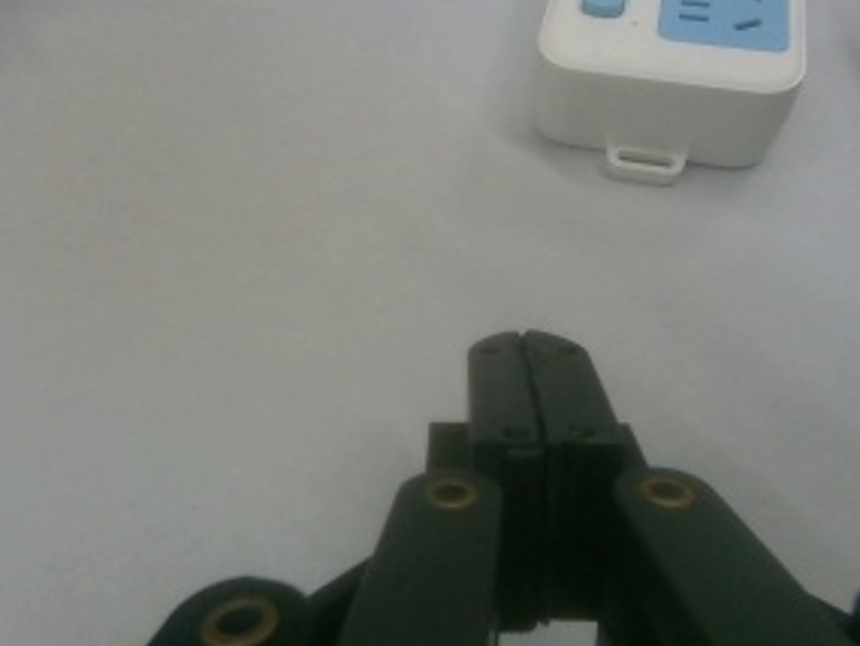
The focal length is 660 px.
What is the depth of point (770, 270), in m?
0.170
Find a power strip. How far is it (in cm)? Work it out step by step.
Position in the image: (671, 52)
Edge pixels: (538, 81), (798, 81)
Apparent size = 798 - 538 = 260 px
Actual size ≈ 6.5 cm
Depth = focal length × actual size / apparent size = 660 × 6.5 / 260 = 16.5 cm
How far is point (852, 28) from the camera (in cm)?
21.7
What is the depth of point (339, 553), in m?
0.137
